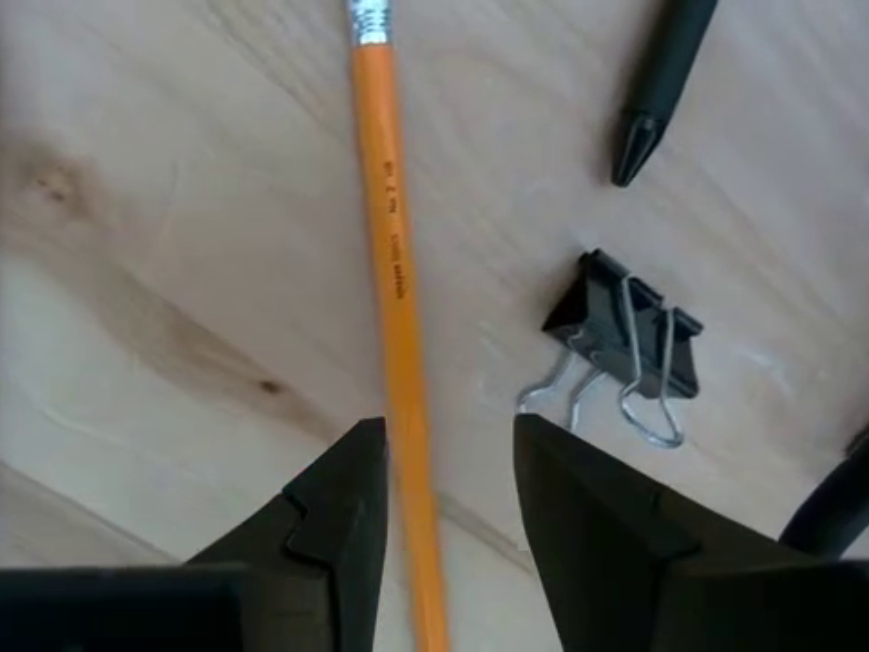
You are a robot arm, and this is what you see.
The separation between the fingertips and the orange pencil measures 71 mm.
Lining up the fingers on the black binder clip means moving them 36 mm right and 15 mm up.
The fingertips would draw level with the black binder clip after a forward move of 19 mm.
